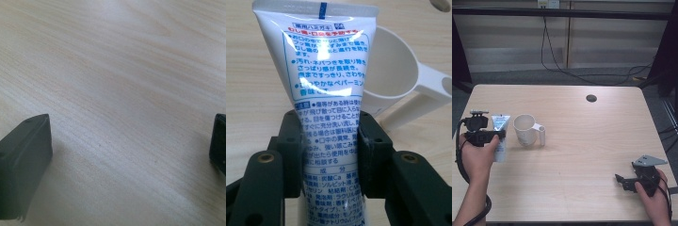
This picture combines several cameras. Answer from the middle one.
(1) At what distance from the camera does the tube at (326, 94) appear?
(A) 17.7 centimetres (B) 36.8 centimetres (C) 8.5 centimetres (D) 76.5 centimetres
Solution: C
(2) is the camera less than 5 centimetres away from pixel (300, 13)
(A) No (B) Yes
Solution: A
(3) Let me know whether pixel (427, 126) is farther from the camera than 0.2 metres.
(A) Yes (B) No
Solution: A
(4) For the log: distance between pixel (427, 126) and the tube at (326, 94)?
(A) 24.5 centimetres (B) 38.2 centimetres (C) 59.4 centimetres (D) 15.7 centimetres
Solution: A
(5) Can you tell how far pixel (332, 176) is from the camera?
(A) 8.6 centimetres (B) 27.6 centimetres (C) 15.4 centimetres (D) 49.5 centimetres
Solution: A
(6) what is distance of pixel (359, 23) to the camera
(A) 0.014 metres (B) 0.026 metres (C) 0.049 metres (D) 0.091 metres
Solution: D
